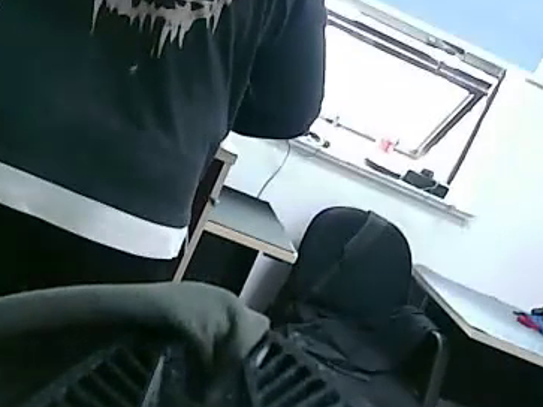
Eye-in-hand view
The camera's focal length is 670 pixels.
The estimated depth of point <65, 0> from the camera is seventy-six centimetres.
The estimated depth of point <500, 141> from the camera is two hundred two centimetres.
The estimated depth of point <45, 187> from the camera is eighty centimetres.
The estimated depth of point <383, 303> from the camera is one hundred ninety-four centimetres.
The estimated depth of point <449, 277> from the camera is two hundred ten centimetres.
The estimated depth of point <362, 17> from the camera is one hundred eighty-nine centimetres.
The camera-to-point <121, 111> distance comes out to eighty centimetres.
